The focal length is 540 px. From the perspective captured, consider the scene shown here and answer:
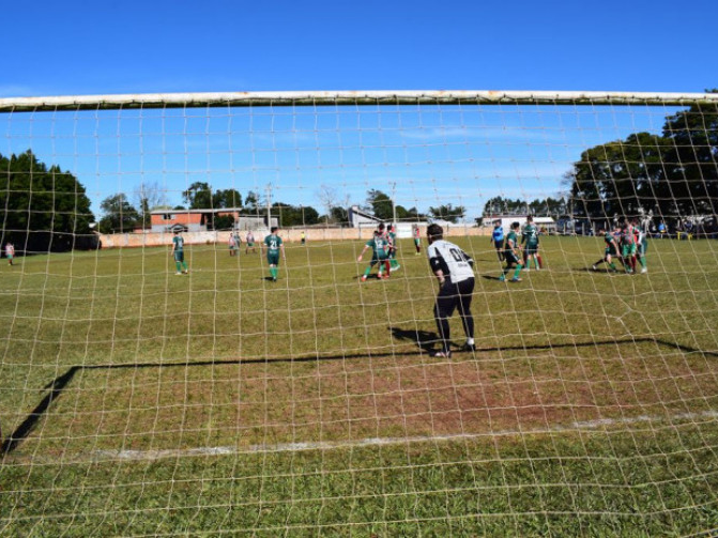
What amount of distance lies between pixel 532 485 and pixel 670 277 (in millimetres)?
13632

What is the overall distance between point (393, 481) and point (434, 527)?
2.11 ft

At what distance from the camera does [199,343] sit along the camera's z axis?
8924mm

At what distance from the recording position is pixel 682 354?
7.09 metres

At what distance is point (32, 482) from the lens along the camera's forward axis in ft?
14.1

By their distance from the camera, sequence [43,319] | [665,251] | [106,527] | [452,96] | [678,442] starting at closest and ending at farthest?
[106,527], [678,442], [452,96], [43,319], [665,251]

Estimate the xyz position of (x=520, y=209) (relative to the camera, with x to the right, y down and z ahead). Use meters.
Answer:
(2.07, -0.77, 6.85)

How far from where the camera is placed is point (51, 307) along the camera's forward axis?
13555mm

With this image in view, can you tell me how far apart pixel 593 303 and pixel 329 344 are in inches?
239

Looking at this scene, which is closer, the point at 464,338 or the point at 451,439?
the point at 451,439

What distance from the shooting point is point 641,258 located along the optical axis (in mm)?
15793

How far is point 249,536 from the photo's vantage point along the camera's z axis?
3418mm

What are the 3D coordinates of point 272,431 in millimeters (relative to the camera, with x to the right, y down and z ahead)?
(-818, 1539, 5128)

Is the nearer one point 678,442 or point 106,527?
point 106,527

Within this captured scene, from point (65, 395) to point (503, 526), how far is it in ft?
17.3

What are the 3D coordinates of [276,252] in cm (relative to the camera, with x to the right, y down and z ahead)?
(-265, -52, 1748)

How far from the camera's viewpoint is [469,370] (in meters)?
6.75

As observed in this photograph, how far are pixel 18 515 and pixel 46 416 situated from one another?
207 cm

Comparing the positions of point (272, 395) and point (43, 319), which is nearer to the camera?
point (272, 395)

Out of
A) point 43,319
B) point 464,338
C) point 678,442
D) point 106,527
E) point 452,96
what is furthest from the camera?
point 43,319

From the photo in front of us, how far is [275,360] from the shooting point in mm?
7694

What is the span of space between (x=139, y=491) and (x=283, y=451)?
1.14 metres

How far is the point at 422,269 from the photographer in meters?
19.5
